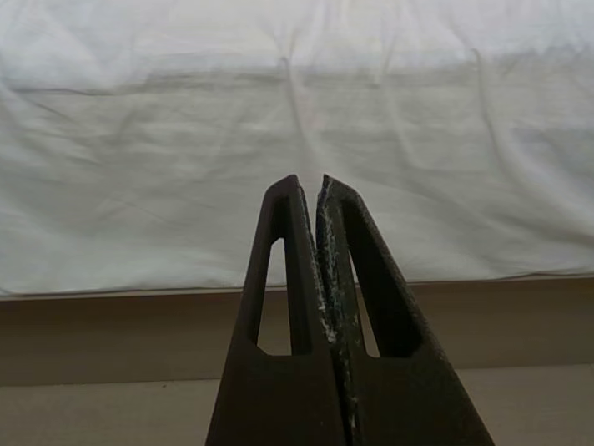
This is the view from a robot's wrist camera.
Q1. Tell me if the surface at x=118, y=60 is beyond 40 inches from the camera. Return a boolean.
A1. False

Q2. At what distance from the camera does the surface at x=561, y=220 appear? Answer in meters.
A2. Roughly 0.500 meters

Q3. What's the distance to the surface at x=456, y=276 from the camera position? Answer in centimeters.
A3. Roughly 54.2 centimeters

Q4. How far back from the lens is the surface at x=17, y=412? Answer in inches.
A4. Roughly 30.5 inches

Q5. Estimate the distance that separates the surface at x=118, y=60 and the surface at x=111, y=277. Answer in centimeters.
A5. Roughly 21.3 centimeters

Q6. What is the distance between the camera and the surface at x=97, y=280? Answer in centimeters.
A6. Roughly 52.2 centimeters

